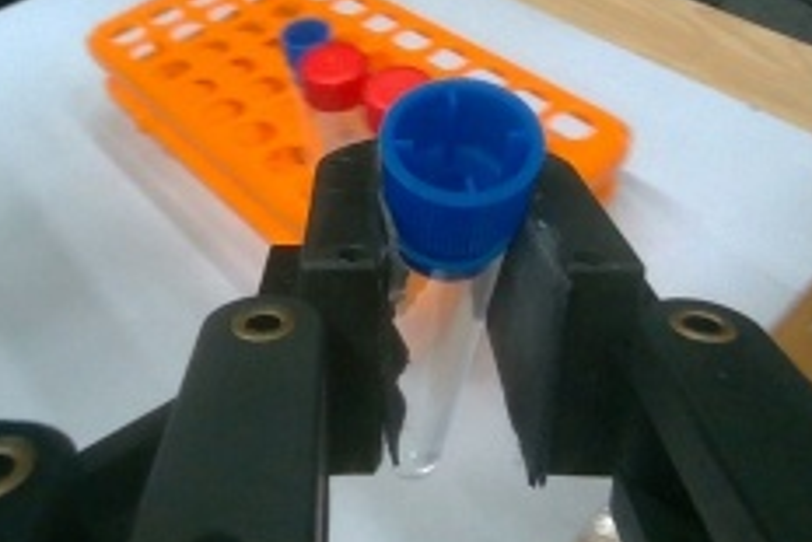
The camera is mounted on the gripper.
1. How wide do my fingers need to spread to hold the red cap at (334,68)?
The real width of the red cap at (334,68) is roughly 1.8cm.
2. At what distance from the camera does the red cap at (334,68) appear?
Looking through the camera, the red cap at (334,68) is about 21.8cm away.
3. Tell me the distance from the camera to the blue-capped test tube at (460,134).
The blue-capped test tube at (460,134) lies at roughly 8.5cm from the camera.
